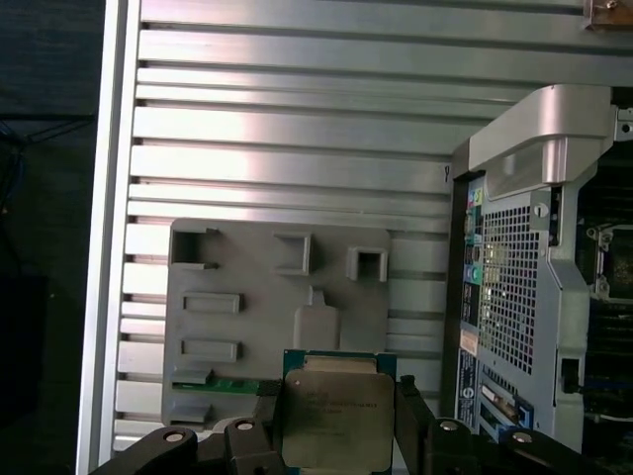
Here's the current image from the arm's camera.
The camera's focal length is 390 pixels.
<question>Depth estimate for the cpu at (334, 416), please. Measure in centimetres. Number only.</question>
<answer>15</answer>
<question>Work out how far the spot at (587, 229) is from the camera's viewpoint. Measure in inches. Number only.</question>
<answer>15</answer>
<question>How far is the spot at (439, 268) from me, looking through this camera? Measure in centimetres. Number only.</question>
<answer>39</answer>
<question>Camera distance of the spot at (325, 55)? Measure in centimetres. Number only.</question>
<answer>40</answer>
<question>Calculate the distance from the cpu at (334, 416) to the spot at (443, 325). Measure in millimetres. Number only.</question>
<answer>255</answer>
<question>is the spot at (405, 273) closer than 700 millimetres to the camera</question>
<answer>yep</answer>
